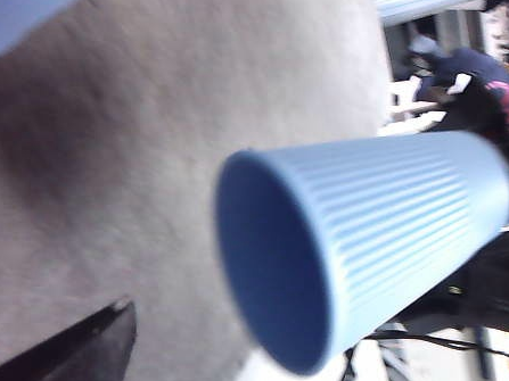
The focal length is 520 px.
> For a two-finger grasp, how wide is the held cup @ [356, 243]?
Approx. 62mm.
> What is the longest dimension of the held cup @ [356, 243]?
Approx. 104mm.
